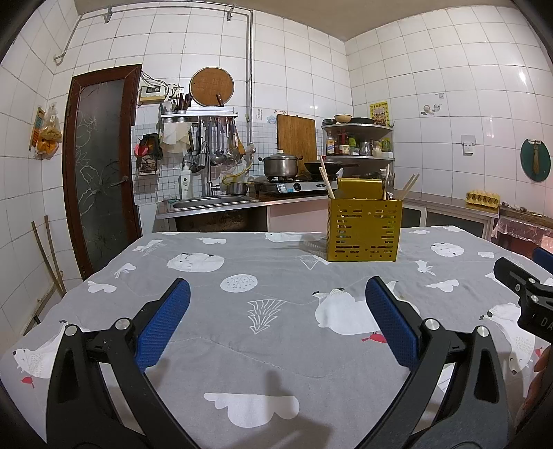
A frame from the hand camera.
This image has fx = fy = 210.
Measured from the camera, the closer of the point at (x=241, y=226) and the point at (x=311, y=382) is the point at (x=311, y=382).
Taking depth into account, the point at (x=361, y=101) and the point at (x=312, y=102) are 0.68 m apart.
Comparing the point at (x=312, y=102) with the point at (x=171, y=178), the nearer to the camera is the point at (x=171, y=178).
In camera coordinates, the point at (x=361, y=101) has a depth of 2.09 m.
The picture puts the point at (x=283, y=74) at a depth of 1.71 m.
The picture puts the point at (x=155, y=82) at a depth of 1.18 m.
